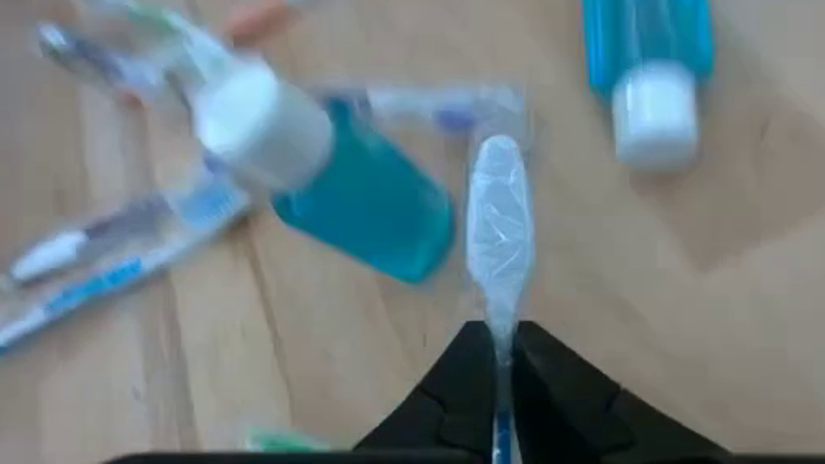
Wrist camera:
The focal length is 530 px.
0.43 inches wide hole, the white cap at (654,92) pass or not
no

